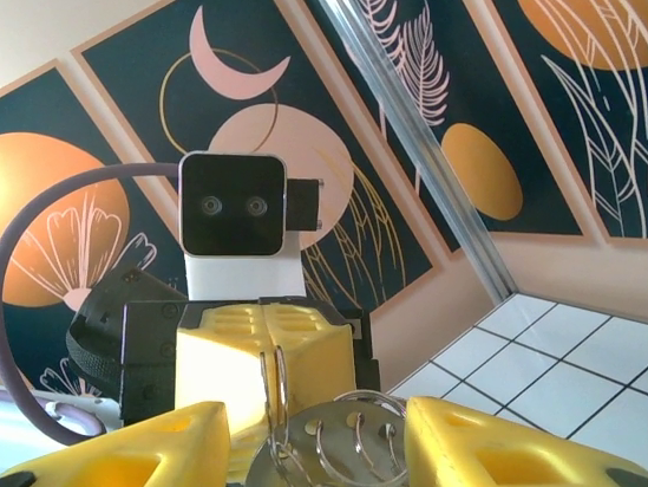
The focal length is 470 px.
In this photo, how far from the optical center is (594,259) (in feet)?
2.146

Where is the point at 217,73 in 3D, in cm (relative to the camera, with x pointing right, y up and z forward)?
(-17.1, 27.2, 74.6)

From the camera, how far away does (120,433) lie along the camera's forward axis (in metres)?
0.074

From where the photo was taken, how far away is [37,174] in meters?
0.681

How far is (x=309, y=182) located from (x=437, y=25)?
1.780 ft

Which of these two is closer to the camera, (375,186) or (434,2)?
(434,2)

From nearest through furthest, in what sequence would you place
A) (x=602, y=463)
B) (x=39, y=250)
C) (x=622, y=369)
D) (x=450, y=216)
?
(x=602, y=463)
(x=622, y=369)
(x=39, y=250)
(x=450, y=216)

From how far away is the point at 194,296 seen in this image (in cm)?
19.8

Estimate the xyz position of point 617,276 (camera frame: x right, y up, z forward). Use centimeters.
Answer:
(39.2, -4.3, 63.2)

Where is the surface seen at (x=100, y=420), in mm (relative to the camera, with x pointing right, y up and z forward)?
(-144, -114, 292)

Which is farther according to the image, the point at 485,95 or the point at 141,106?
the point at 141,106

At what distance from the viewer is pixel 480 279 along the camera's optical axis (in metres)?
0.892

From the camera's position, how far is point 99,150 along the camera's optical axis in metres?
0.704

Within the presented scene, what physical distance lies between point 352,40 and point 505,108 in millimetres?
298

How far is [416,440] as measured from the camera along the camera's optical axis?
0.084 metres

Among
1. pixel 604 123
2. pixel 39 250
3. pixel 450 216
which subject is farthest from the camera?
pixel 450 216

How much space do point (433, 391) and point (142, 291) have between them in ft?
1.879

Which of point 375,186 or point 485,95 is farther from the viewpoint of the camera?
point 375,186

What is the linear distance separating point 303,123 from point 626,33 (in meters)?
0.470

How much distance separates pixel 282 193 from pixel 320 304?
0.162 feet

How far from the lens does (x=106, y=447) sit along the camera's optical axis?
0.070 meters

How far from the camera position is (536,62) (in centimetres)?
53.9

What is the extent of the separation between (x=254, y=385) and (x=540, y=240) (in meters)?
0.719
